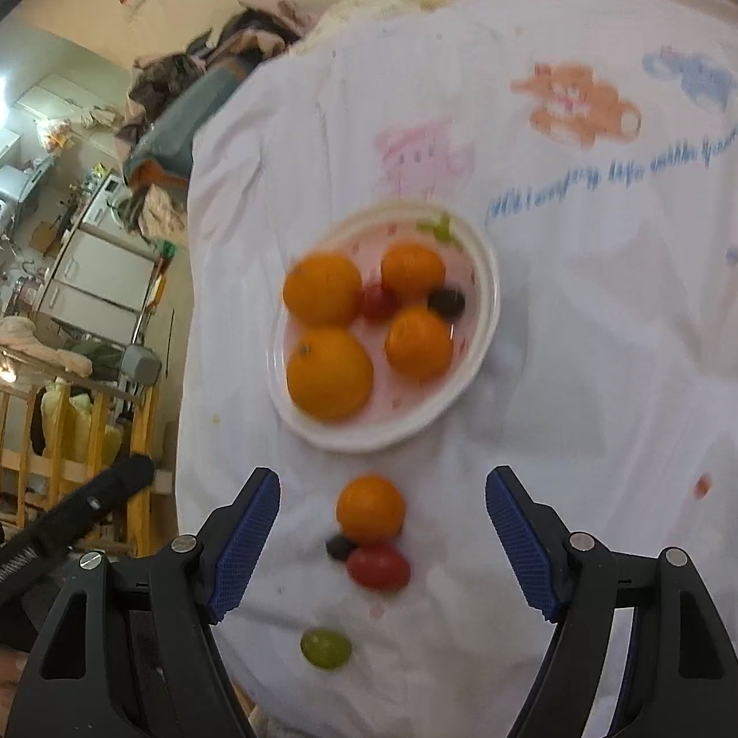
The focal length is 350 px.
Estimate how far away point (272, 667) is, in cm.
19.7
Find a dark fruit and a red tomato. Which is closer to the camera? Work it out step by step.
Dark fruit: pixel (446, 301), depth: about 22.2 cm
Red tomato: pixel (379, 567), depth: about 18.2 cm
Compare the depths: 18.2 < 22.2
Answer: red tomato
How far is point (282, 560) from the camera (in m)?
0.234
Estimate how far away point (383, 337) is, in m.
0.259
